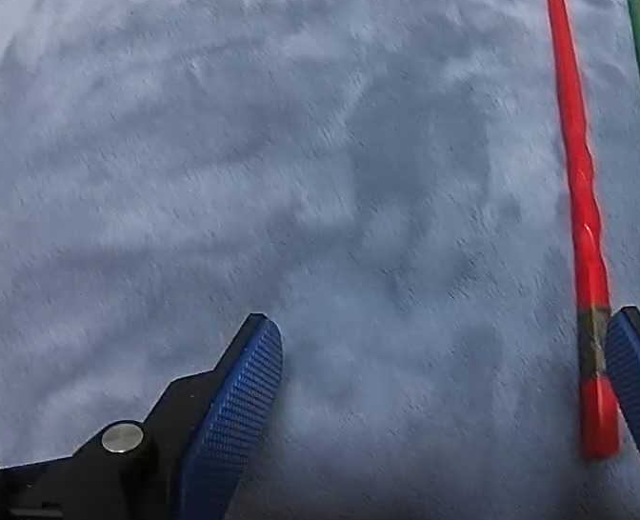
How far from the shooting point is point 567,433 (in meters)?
0.132

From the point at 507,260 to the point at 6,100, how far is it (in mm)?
162

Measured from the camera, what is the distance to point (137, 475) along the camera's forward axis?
0.261 ft

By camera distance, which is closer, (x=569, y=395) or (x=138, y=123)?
(x=569, y=395)

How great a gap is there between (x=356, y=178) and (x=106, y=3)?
11.4 centimetres

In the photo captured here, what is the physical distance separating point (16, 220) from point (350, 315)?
9.8cm

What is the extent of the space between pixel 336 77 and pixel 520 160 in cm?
6.1

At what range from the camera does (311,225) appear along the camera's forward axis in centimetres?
15.4

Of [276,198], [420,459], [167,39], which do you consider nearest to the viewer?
[420,459]

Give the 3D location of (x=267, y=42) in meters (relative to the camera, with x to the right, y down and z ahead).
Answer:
(-0.018, -0.067, 0.176)

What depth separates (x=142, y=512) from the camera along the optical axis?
0.074 metres

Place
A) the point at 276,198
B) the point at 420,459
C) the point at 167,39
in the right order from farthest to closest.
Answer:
the point at 167,39 > the point at 276,198 > the point at 420,459

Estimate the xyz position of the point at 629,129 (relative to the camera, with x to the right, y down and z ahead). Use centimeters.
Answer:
(9.9, -4.0, 16.6)

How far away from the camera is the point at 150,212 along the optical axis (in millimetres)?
155

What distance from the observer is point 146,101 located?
167mm

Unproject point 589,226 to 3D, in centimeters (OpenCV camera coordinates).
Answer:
(7.4, -0.8, 15.0)

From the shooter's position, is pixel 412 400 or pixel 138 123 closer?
pixel 412 400

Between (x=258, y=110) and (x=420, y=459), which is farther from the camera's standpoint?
(x=258, y=110)

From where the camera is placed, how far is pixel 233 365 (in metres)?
0.107

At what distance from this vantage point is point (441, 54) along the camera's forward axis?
17.6cm

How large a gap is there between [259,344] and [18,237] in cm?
8.4

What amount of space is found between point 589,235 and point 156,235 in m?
0.117

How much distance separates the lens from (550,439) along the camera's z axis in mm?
132
